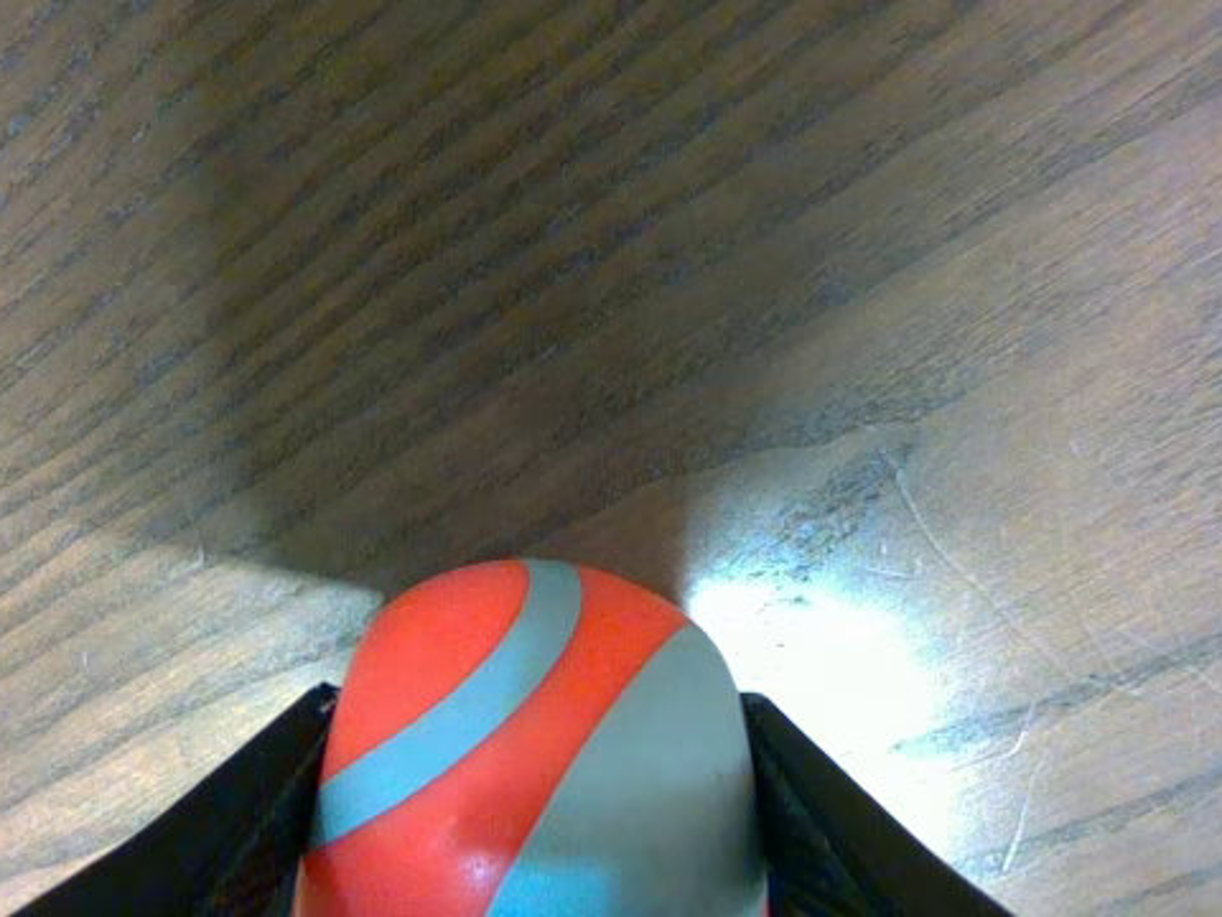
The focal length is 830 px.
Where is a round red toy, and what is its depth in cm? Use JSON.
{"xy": [535, 778], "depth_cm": 7.3}
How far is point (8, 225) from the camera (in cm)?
10.3
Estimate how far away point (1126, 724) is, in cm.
11.7
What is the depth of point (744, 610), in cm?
11.4
